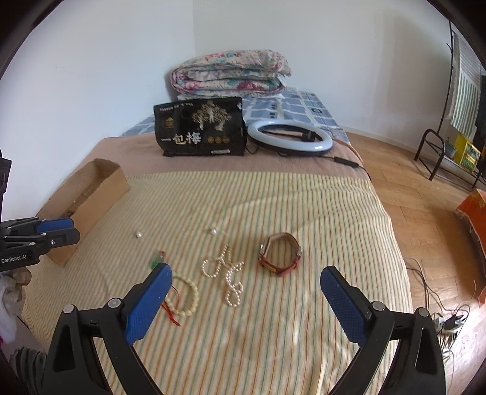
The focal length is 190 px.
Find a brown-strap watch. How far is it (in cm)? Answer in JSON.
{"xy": [281, 272], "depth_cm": 22.6}
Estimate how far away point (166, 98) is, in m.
1.009
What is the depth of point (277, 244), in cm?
26.9
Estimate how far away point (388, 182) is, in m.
0.922
